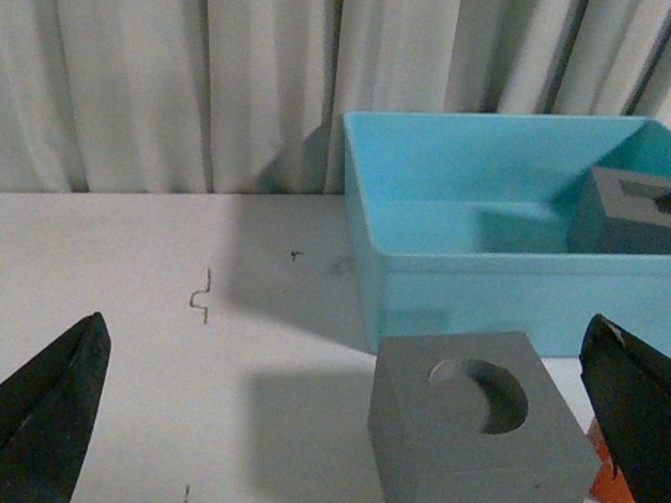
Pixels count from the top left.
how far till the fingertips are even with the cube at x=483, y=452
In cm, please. 10.3 centimetres
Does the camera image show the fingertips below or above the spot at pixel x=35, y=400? Above
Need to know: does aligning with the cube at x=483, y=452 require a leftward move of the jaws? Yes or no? No
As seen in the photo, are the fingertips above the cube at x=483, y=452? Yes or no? Yes
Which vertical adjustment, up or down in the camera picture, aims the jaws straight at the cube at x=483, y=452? Down
